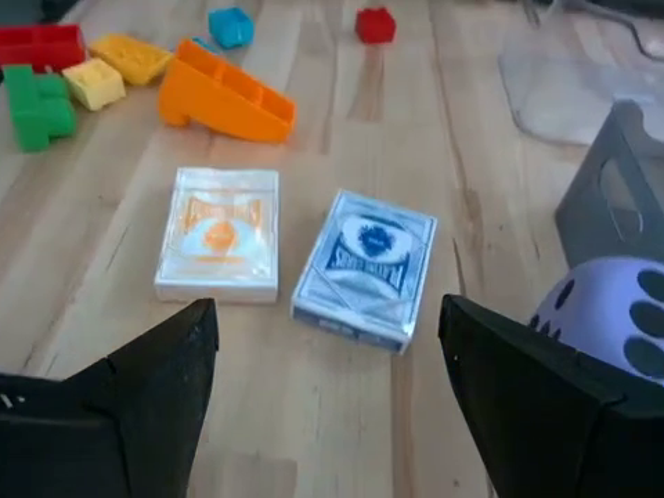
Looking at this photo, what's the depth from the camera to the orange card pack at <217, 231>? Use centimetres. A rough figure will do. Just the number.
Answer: 27
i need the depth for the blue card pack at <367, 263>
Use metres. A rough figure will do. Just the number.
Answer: 0.26
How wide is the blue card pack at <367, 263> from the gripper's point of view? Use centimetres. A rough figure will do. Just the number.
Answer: 7
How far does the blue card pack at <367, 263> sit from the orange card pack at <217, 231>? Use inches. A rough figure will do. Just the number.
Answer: 3
